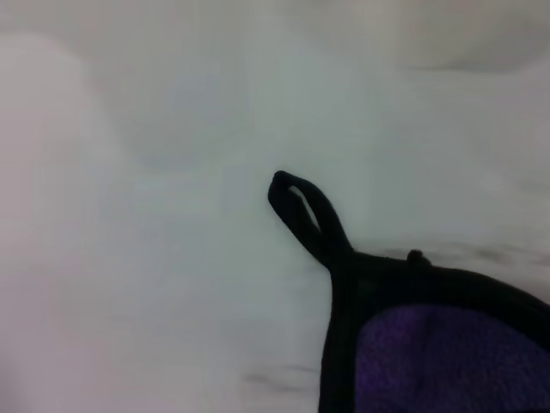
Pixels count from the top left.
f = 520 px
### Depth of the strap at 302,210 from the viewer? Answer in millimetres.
271

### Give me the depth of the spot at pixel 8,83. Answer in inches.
12.2

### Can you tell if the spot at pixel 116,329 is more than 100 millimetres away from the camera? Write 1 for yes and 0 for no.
1

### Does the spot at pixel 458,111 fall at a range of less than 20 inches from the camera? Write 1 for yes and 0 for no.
1

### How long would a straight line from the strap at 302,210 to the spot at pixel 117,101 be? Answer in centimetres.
12.2

